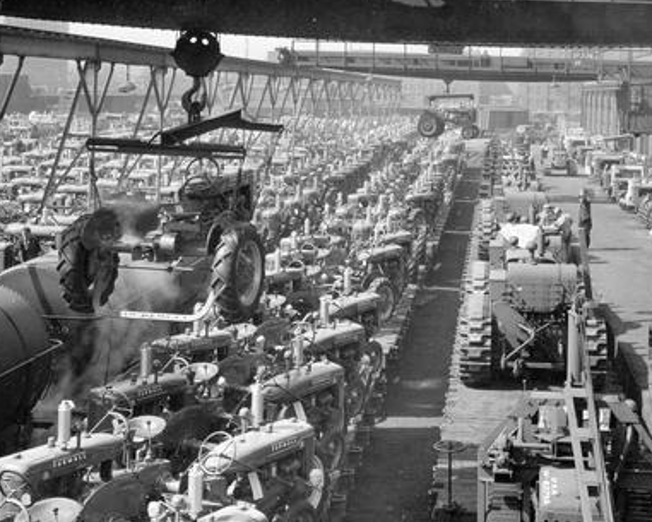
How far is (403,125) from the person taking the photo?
7295cm

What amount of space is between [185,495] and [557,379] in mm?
9468

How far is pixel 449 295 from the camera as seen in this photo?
26.6 meters

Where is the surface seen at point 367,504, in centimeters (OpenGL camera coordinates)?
(45, -267, -1336)

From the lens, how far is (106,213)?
37.0ft

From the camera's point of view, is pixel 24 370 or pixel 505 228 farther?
pixel 505 228

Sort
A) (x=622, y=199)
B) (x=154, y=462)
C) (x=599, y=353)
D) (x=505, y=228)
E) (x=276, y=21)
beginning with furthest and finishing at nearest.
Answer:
(x=622, y=199) > (x=505, y=228) > (x=599, y=353) > (x=276, y=21) > (x=154, y=462)

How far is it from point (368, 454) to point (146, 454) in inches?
195

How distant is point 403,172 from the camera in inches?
1542

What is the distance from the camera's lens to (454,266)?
3119 centimetres

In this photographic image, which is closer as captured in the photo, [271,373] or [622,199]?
[271,373]

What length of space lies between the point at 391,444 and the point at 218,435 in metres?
4.19

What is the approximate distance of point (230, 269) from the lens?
1082 cm

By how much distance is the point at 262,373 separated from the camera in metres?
12.4

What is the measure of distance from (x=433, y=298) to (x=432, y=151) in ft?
73.9

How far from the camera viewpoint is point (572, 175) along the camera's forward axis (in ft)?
189

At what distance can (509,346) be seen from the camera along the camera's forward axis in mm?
17393

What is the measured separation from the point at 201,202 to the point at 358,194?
17002 millimetres

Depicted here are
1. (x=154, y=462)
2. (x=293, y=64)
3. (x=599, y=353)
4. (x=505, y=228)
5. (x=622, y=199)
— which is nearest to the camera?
(x=154, y=462)

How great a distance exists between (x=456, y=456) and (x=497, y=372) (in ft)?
13.0

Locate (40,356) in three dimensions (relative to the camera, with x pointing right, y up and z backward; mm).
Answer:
(-3199, -1076, -13798)

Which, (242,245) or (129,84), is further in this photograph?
(129,84)

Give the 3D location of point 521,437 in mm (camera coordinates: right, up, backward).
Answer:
(1614, -1459, -10009)
